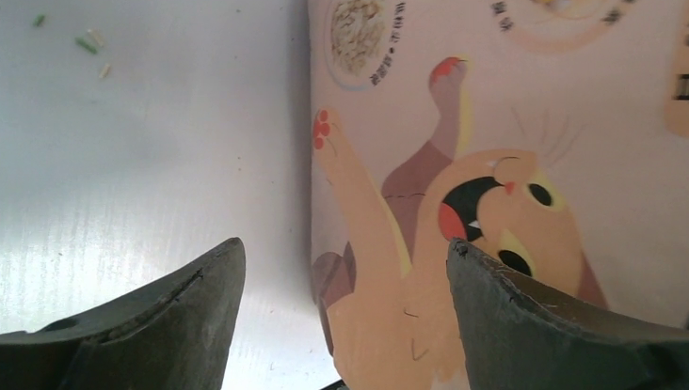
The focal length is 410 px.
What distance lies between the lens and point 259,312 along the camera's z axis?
0.804 ft

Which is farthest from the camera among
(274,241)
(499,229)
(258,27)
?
(274,241)

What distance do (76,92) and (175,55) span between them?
0.04m

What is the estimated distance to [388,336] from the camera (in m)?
0.17

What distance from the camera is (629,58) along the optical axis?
3.44 inches

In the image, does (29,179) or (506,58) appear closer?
(506,58)

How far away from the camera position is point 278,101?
0.702ft

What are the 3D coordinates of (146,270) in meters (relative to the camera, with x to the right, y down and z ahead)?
(-0.091, 0.034, 0.185)

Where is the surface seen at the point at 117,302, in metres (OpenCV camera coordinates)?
(-0.051, 0.024, 0.090)

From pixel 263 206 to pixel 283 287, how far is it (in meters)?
0.06

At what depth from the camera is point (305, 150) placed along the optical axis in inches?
9.36

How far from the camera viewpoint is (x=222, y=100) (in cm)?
19.0

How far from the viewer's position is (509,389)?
9.1cm

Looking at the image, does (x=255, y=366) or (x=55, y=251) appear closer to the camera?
(x=55, y=251)

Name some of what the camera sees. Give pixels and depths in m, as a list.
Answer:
- peach-pink printed bag (513,158): 0.112 m

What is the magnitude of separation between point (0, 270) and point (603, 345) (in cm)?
18.2

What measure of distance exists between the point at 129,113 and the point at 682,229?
0.18m

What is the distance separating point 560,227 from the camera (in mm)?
103
